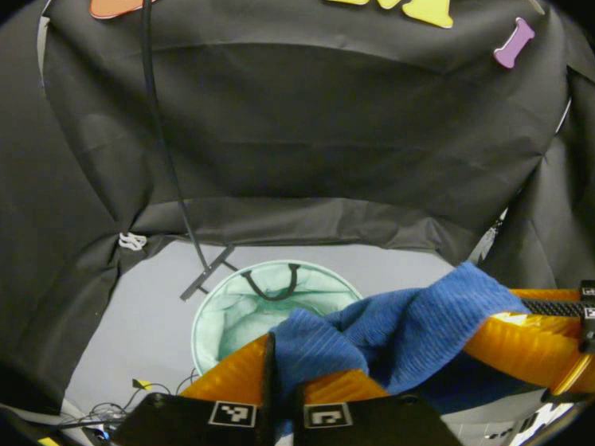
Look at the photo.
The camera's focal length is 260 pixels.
Between the grey floor at x=150, y=325 and the spot at pixel x=190, y=147, which is further from where the shot was taken? Reply in plain English. The grey floor at x=150, y=325 is the farther one.
From the camera, how far is the spot at pixel x=350, y=277? Reply in plain English. Its depth is about 95.8 centimetres.
How far away does the spot at pixel x=285, y=236 sit from the point where this was shot? Reply in plain English. Maybe 94.9 centimetres.
Tell me the distance from the camera to the spot at pixel x=440, y=188. Reply in plain English. It's roughly 76.1 centimetres from the lens.
From this vantage point, how far off is the spot at pixel x=294, y=214? Reply in plain English. 87.9 centimetres or so.
closest to cam between the spot at pixel x=217, y=281 and the spot at pixel x=205, y=158? Reply in plain English. the spot at pixel x=205, y=158
